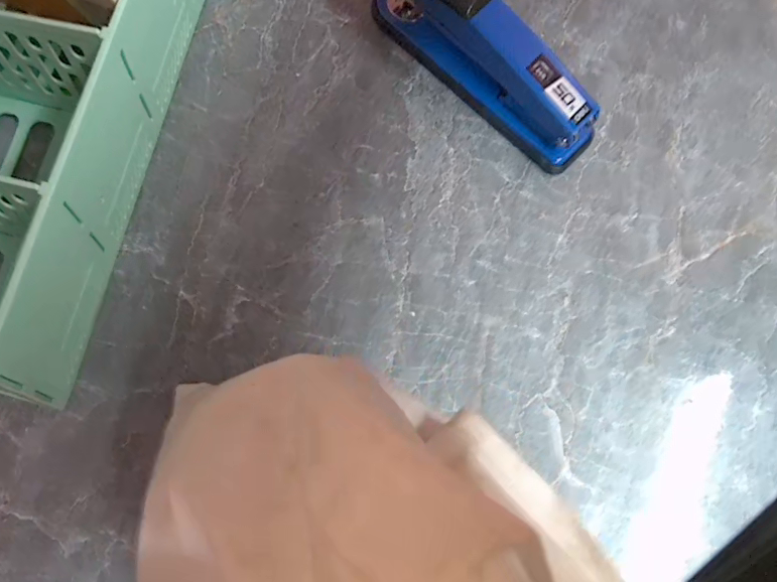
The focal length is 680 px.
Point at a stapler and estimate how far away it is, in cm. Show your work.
Location: (442, 10)
Edge pixels: (448, 85), (515, 13)
Apparent size = √((515 − 448)² + (85 − 13)²) = 98 px
Physical size ≈ 5.4 cm
Depth = focal length × physical size ÷ apparent size = 680 × 5.4 ÷ 98 = 37.5 cm
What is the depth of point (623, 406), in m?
0.354
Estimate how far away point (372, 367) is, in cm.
36.7
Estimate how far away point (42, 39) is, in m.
0.351
